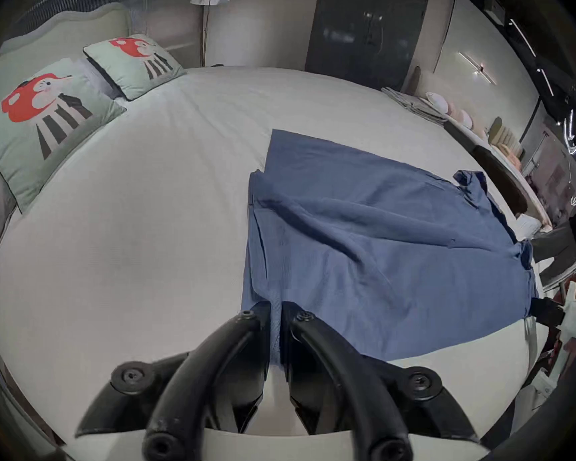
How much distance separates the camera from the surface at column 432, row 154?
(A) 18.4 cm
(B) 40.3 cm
B

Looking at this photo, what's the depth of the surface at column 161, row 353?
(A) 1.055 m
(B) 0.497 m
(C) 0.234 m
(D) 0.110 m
D

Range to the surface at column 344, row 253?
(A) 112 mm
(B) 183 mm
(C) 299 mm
B

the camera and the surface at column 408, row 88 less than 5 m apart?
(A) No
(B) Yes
B

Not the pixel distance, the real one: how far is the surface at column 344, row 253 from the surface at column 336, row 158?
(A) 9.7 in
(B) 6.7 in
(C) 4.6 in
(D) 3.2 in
B

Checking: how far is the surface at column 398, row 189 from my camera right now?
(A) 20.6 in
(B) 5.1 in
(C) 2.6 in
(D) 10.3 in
D

